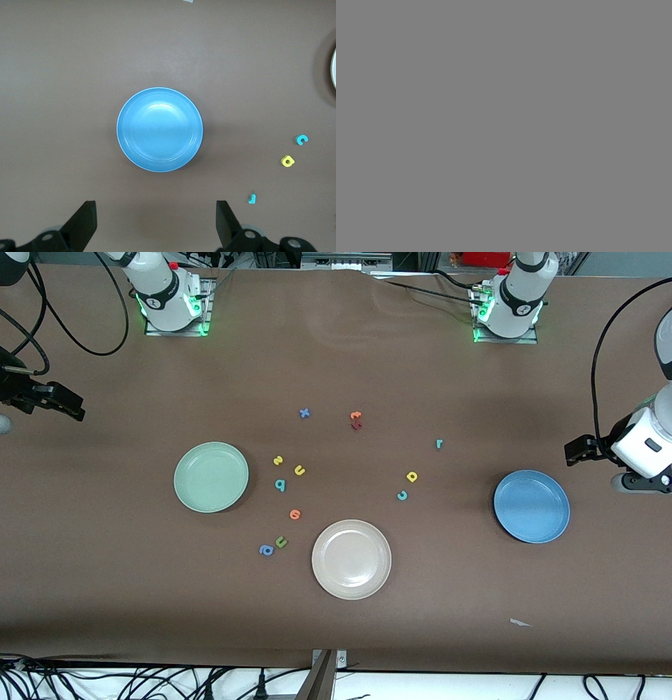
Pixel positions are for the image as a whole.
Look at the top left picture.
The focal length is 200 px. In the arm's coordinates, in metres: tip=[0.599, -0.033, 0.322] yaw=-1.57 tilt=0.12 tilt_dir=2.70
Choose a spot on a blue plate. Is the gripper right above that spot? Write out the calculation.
Blue plate: pixel (160, 130)
Spot straight below the gripper: (172, 127)
Gap right in the picture ≈ -0.028 m
Gap up in the picture ≈ -0.006 m
Picture right, in the arm's axes = (cos(yaw), sin(yaw)) = (cos(-1.57), sin(-1.57)) = (0.001, -1.000)
Picture up, in the arm's axes = (-sin(yaw), cos(yaw)) = (1.000, 0.001)
Move = gap right × picture right + gap up × picture up = -0.028 × (0.001, -1.000) + (-0.006) × (1.000, 0.001) = (-0.006, 0.028) m
Target = tip + move = (0.599, -0.033) + (-0.006, 0.028) = (0.593, -0.005) m
Distance to move = √((-0.006)² + 0.028²) = 0.029 m
Lined up (within 0.02 m)? 0.029 ≥ 0.02, so no
